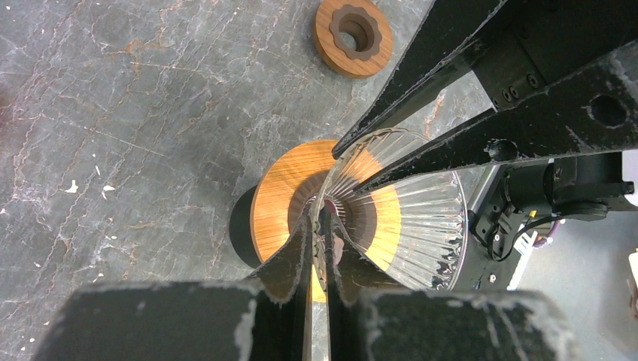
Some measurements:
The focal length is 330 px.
Right now, the round wooden disc located at (355, 68) is 26.2 cm from the gripper tips.
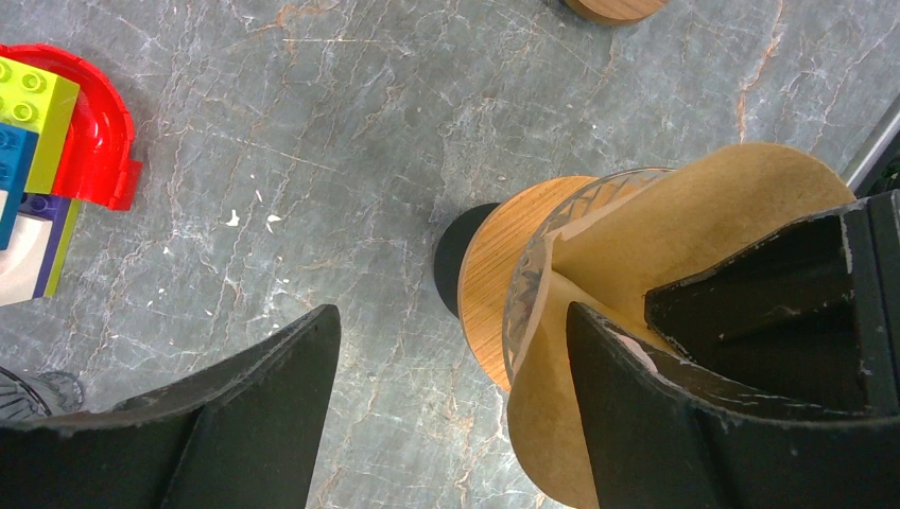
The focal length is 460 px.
Right now, the round wooden disc located at (507, 228) is 5.0 cm from the gripper tips.
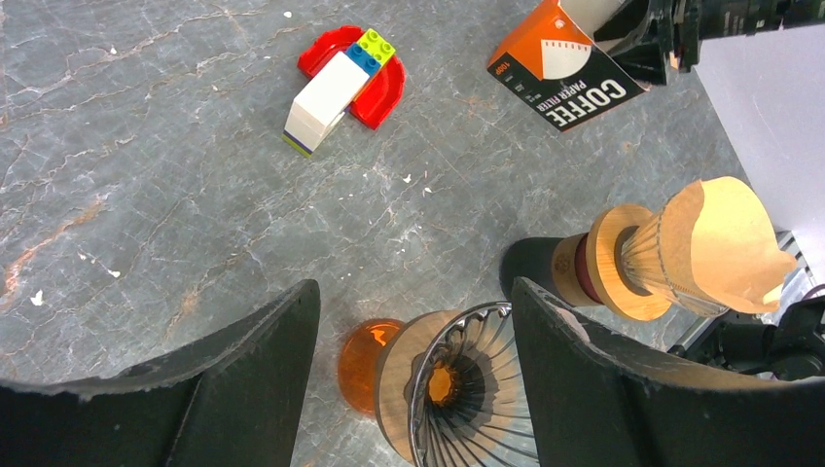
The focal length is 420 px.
Right now, the round wooden disc located at (411, 342) is 12.1 cm from the gripper tips.
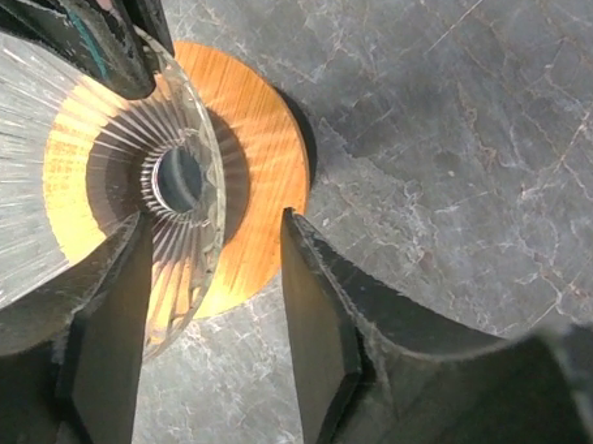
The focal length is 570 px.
Right now, the filter is 8.2 cm from the gripper tips.
